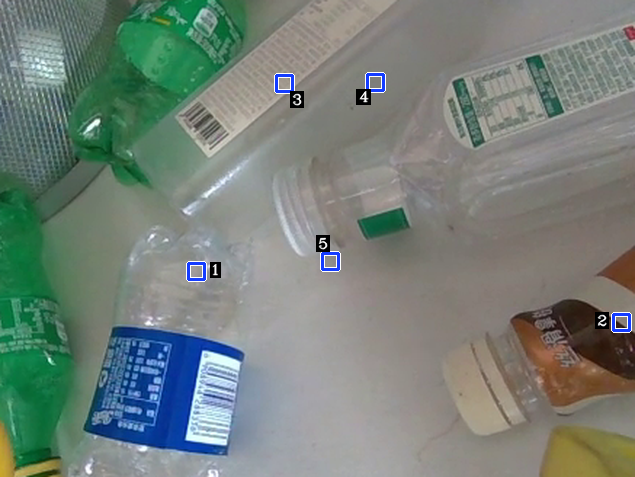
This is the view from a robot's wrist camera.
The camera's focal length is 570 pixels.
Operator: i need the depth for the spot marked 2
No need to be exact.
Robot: approx. 180 mm
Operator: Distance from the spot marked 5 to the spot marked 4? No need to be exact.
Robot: approx. 83 mm
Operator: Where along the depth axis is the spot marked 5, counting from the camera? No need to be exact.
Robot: approx. 265 mm
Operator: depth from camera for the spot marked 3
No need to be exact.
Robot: approx. 243 mm
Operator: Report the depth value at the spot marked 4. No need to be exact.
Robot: approx. 259 mm
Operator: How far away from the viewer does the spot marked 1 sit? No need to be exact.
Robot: approx. 223 mm
